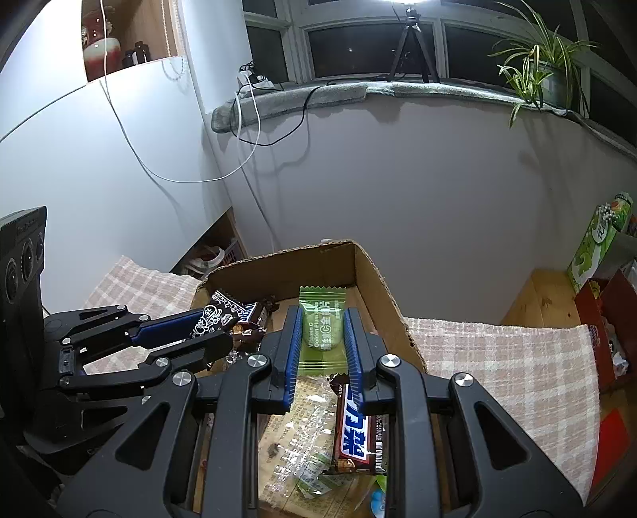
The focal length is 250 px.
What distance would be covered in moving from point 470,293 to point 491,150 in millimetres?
446

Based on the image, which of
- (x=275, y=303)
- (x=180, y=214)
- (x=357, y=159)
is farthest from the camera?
(x=180, y=214)

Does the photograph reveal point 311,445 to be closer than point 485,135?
Yes

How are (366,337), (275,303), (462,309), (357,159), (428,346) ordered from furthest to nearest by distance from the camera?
(462,309) > (357,159) > (275,303) > (428,346) > (366,337)

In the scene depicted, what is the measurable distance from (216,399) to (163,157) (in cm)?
61.0

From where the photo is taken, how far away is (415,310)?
0.781m

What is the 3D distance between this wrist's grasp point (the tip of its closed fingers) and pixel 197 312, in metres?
0.084

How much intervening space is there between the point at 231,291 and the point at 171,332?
0.390 feet

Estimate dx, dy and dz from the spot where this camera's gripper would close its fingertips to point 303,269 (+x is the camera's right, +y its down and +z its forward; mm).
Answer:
(-18, -19, 123)

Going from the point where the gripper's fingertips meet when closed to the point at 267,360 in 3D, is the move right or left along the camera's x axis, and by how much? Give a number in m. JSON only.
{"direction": "left", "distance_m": 0.019}

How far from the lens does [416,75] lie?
0.897m

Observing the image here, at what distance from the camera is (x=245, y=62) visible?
638mm

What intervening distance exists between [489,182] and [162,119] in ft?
2.558

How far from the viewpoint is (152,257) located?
1.634ft

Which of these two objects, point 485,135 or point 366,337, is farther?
point 485,135

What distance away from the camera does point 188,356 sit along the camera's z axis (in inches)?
4.30

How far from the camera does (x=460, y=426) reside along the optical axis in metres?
0.048

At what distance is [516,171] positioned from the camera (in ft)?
1.279

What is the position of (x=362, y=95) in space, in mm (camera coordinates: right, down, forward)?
(86, -317, 419)

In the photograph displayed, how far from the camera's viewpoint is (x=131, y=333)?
0.374 feet

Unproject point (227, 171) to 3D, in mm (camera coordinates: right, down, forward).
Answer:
(-279, -240, 674)

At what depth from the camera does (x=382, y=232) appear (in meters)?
0.630

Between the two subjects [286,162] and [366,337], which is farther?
[286,162]

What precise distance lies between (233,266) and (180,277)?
15.8 centimetres

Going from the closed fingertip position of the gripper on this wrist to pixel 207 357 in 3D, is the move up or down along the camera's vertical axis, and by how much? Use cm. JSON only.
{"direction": "down", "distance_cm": 2.3}

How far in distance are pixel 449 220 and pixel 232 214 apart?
659 mm

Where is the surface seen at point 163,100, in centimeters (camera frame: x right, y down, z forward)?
(-38.5, -37.3, 42.6)
